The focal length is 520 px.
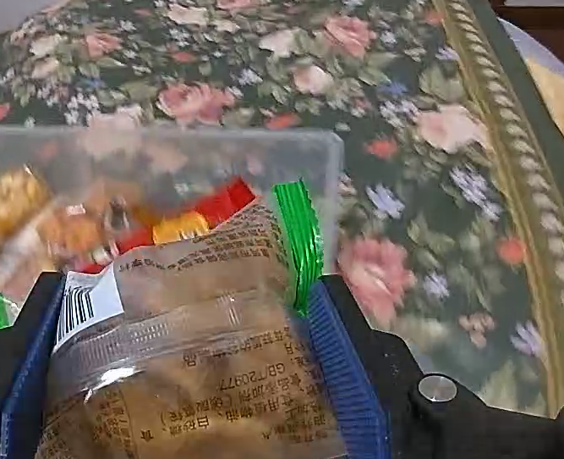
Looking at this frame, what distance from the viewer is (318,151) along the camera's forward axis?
0.265 metres

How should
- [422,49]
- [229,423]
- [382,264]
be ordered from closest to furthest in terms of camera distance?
[229,423], [382,264], [422,49]

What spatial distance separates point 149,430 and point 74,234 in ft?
0.635

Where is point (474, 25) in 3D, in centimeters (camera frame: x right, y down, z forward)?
(19.2, -18.5, 45.0)

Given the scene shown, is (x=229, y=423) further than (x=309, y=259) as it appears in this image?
No

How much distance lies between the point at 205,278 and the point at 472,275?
221 millimetres

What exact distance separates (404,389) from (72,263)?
212 mm

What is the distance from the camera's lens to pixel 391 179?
345 millimetres

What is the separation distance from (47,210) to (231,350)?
22.0 cm

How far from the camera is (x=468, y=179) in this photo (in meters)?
0.334

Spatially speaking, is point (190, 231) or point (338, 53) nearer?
point (190, 231)

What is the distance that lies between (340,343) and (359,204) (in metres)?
0.247

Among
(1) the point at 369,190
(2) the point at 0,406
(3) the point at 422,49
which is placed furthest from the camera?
(3) the point at 422,49

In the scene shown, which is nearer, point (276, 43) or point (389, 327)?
point (389, 327)

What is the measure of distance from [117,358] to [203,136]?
0.644 feet

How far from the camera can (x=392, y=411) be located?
76mm

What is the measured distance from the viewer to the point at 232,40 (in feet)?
1.793

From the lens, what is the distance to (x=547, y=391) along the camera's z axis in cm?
23.6

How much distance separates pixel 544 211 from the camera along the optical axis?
11.98 inches

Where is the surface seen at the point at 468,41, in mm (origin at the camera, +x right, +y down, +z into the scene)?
(177, -164, 437)

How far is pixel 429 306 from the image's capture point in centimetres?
28.0

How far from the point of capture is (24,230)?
28.8cm

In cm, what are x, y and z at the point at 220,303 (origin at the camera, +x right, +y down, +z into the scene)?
(-1.2, 1.4, 10.1)
